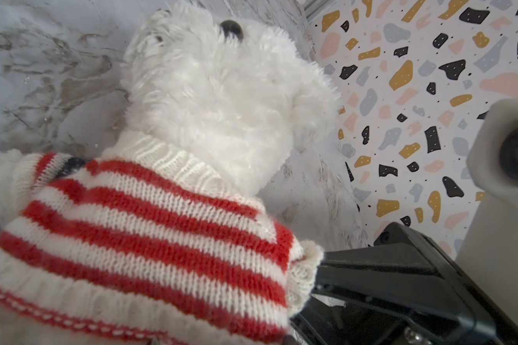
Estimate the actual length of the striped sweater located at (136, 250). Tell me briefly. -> Estimated 135 mm.
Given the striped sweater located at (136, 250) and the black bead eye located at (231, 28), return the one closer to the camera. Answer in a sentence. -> It looks like the striped sweater is nearer.
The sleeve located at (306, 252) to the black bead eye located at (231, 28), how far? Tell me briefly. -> Just about 121 mm.
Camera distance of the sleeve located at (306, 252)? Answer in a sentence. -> The camera is 119 mm from the sleeve located at (306, 252).
